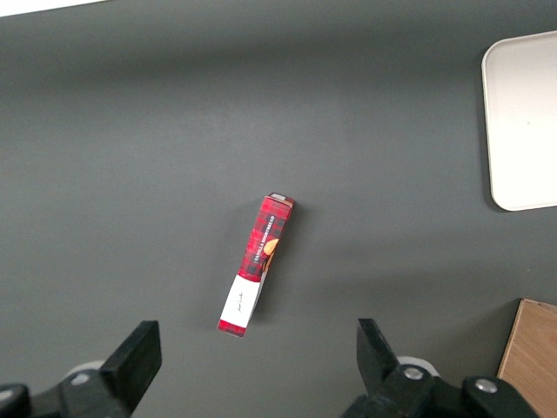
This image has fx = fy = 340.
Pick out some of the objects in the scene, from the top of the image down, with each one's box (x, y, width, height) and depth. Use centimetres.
- white tray: [482, 31, 75, 180]; 53.2 cm
- red plaid box: [218, 193, 76, 144]; 48.8 cm

